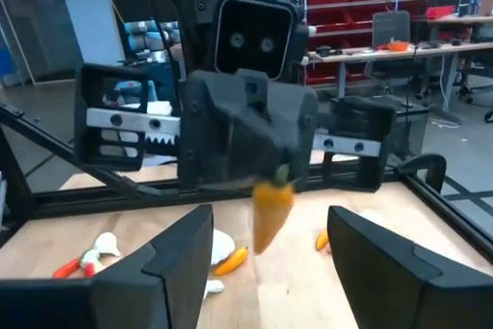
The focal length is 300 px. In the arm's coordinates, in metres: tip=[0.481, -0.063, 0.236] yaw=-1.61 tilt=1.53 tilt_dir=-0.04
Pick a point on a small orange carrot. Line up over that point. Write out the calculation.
Small orange carrot: at (270, 212)
Where the gripper would land: (274, 216)
Gap right in the image ~ -0.002 m
Gap up in the image ~ 0.000 m
Image right, in the arm's axes = (cos(yaw), sin(yaw)) = (cos(-1.61), sin(-1.61)) = (-0.039, -0.999)
Image up, in the arm's axes = (-sin(yaw), cos(yaw)) = (0.999, -0.039)
Move = gap right * image right + gap up * image up = -0.002 * (-0.039, -0.999) + 0.000 * (0.999, -0.039) = (0.000, 0.002) m
Target = tip + move = (0.481, -0.063) + (0.000, 0.002) = (0.481, -0.061) m
Length of the move = sqrt(0.000**2 + 0.002**2) = 0.002 m
Lined up before the move (within 0.02 m)? 0.002 < 0.02, so yes
